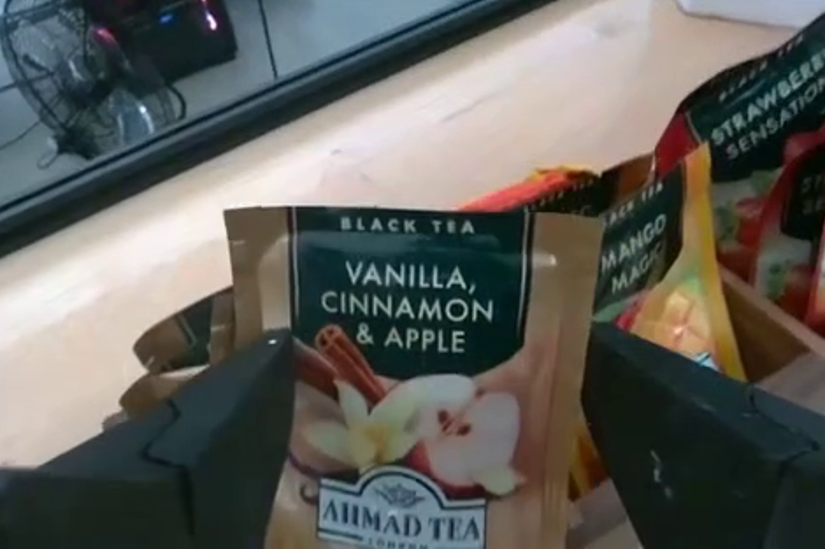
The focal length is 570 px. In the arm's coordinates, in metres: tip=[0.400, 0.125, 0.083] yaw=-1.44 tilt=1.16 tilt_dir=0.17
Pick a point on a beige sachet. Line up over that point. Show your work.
Beige sachet: at (413, 377)
Going straight down, the gripper lands at: (431, 337)
Error right in the picture: about -0.004 m
Error up in the picture: about -0.012 m
Picture right, in the arm's axes = (cos(yaw), sin(yaw)) = (cos(-1.44), sin(-1.44)) = (0.130, -0.991)
Picture up, in the arm's axes = (-sin(yaw), cos(yaw)) = (0.991, 0.130)
Move = error right * picture right + error up * picture up = -0.004 * (0.130, -0.991) + (-0.012) * (0.991, 0.130) = (-0.012, 0.002) m
Target = tip + move = (0.400, 0.125) + (-0.012, 0.002) = (0.388, 0.127) m
Length of the move = sqrt((-0.012)^2 + 0.002^2) = 0.012 m
Lined up already (within 0.02 m)? 0.012 < 0.02, so yes
